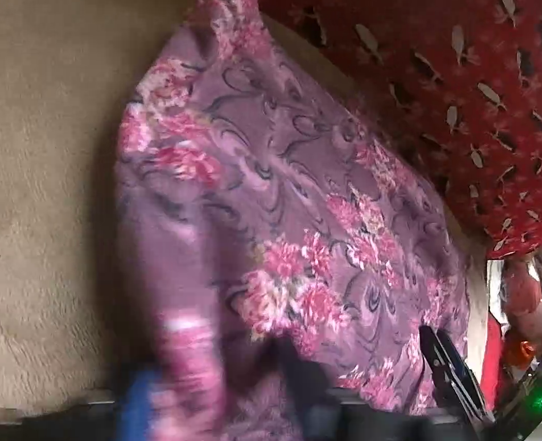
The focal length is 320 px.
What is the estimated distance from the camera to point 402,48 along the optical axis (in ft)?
0.840

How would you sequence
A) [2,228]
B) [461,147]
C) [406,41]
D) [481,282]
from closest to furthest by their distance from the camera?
[2,228], [406,41], [461,147], [481,282]

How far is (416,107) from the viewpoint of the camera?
0.314 metres

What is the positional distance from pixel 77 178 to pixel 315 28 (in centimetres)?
25.4

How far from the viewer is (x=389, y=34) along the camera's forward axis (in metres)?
0.246

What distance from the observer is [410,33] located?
0.238 m

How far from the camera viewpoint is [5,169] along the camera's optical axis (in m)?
0.101

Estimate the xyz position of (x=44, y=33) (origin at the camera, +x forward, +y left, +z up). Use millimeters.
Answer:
(118, 117, 109)

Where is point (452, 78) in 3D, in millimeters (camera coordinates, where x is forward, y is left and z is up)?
(264, -190, 148)

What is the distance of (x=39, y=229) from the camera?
10.8cm

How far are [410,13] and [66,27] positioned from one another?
266mm

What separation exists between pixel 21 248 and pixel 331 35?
301mm

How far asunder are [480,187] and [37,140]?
496mm

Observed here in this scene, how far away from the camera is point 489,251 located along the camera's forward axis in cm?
51.6

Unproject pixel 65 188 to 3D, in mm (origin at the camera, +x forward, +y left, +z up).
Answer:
(118, 90, 17)

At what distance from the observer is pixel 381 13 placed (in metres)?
0.229

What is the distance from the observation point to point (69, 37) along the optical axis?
5.05 inches

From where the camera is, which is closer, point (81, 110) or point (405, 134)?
point (81, 110)

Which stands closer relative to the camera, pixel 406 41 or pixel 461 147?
pixel 406 41

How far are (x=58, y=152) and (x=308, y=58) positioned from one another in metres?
0.242

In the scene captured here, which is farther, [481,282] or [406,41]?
[481,282]

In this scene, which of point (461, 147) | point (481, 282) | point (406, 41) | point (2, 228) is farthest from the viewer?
point (481, 282)
